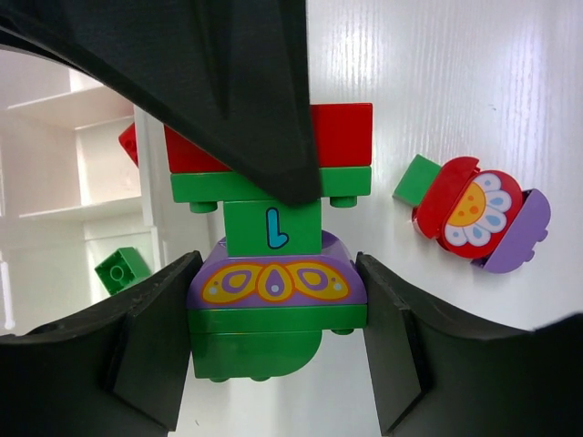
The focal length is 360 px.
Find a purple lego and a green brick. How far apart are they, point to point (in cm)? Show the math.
Purple lego: pixel (324, 278), depth ≈ 12.0 cm
Green brick: pixel (248, 218), depth ≈ 11.6 cm
Offset in the image plane ≈ 3.2 cm
Depth offset = 12.0 - 11.6 = 0.4 cm
Distance = sqrt(offset in the image plane^2 + depth offset^2) = sqrt(3.2^2 + 0.4^2) = 3.2 cm
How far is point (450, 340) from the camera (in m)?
0.061
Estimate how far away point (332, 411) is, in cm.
28.9
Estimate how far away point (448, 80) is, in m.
0.273
